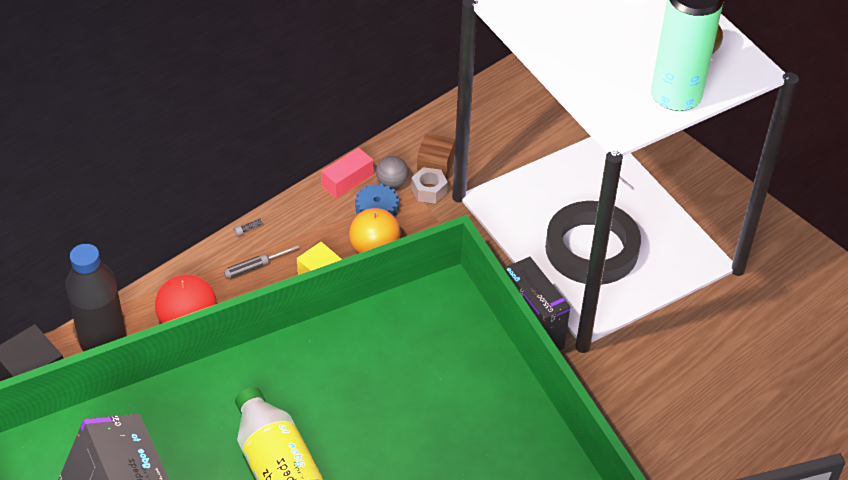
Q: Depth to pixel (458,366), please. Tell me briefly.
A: Roughly 1.73 metres.
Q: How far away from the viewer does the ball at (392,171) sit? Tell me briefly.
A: Estimated at 1.88 metres.
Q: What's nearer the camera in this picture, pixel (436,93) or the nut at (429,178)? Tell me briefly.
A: Looks like the nut at (429,178).
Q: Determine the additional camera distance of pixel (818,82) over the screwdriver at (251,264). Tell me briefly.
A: by 1.16 metres
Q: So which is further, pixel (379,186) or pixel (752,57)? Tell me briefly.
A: Pixel (379,186) is deeper.
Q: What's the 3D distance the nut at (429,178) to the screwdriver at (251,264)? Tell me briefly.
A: Looks like 0.25 metres.
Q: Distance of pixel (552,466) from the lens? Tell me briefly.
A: Maybe 1.65 metres.
